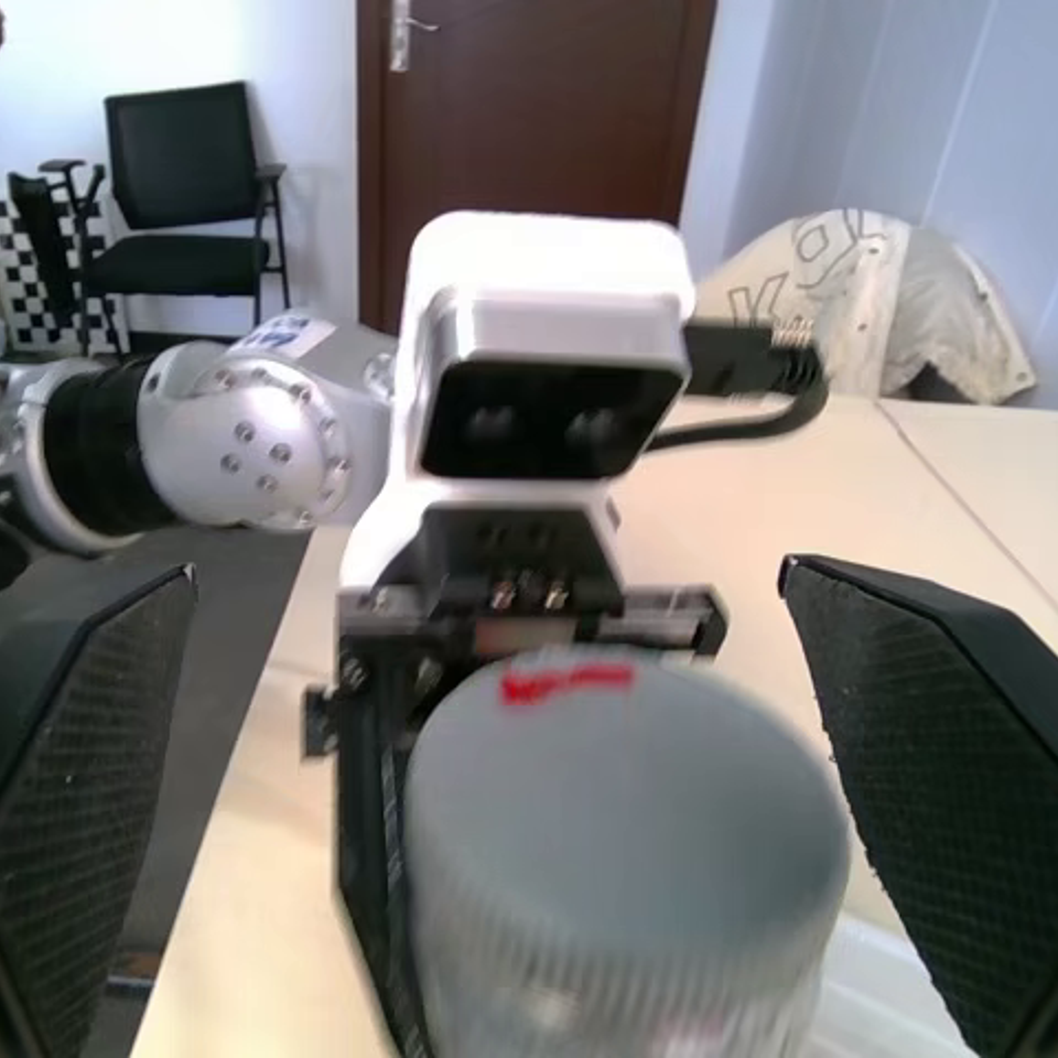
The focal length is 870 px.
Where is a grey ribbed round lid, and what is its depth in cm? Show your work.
Pixel: (624, 827)
Opposite edges: (406, 800), (845, 842)
Size in the image = sqrt((845 - 406)^2 + (842 - 800)^2) = 441 px
Physical size: about 4.7 cm
Depth = focal length * physical size / size in the image = 870 * 4.7 / 441 = 9.3 cm
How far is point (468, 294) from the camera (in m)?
0.140
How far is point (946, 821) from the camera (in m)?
0.072
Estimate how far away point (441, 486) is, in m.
0.174
